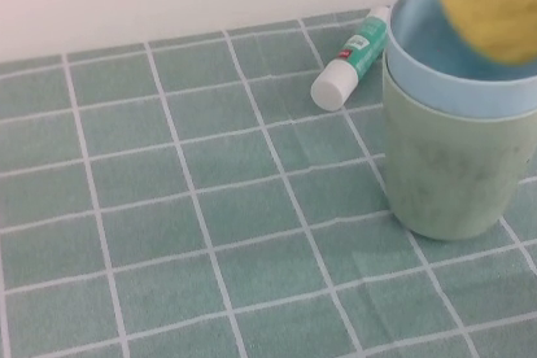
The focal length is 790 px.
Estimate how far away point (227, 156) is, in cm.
42.9
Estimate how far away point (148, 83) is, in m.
0.47
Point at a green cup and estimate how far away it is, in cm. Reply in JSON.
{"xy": [455, 169], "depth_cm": 33.9}
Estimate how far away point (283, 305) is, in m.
0.36
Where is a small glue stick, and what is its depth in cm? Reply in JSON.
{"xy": [336, 82], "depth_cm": 44.5}
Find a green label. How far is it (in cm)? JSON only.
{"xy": [359, 52], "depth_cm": 46.3}
